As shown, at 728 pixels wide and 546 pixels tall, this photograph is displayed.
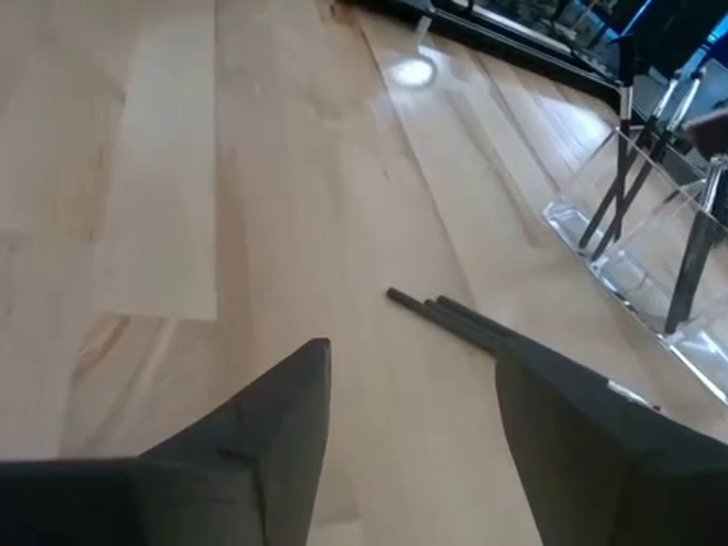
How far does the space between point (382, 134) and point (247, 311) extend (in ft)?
0.64

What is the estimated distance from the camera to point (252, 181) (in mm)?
259

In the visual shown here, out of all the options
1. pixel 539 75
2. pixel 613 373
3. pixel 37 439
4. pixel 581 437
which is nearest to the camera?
pixel 581 437

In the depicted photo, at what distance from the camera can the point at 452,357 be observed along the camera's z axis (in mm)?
234

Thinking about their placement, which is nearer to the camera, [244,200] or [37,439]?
[37,439]

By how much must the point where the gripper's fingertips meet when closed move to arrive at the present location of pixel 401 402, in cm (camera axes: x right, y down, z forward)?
(0.3, 3.5, 9.6)

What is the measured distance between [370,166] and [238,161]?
0.290 ft

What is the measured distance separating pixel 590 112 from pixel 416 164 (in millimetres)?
373

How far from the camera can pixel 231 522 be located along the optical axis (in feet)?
0.16

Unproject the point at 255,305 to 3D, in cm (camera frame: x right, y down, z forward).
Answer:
(-4.6, 1.4, 20.8)

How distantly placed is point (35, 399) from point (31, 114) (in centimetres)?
14.4

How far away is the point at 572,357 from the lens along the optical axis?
0.27 m

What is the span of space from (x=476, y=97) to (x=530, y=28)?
0.849 ft

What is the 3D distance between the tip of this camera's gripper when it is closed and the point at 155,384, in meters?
0.10

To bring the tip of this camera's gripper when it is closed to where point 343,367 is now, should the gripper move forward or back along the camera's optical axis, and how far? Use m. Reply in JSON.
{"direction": "forward", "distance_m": 0.096}

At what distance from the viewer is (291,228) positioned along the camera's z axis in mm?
248

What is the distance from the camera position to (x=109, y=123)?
0.800 ft

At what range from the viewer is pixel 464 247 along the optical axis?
0.30 metres

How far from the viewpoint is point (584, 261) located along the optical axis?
1.140 feet

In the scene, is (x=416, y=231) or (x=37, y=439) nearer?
(x=37, y=439)

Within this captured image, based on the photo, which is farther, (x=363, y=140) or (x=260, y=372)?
(x=363, y=140)

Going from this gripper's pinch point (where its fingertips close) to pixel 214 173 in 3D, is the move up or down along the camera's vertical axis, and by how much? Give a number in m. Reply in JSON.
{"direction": "up", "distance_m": 0.070}

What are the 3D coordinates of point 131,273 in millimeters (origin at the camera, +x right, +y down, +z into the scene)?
(-91, 0, 194)

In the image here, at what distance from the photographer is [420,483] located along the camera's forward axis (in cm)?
18.5

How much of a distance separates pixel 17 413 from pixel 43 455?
16 millimetres

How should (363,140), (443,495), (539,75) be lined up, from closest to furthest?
(443,495) → (363,140) → (539,75)

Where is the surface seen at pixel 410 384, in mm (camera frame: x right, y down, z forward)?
(20, 49, 214)
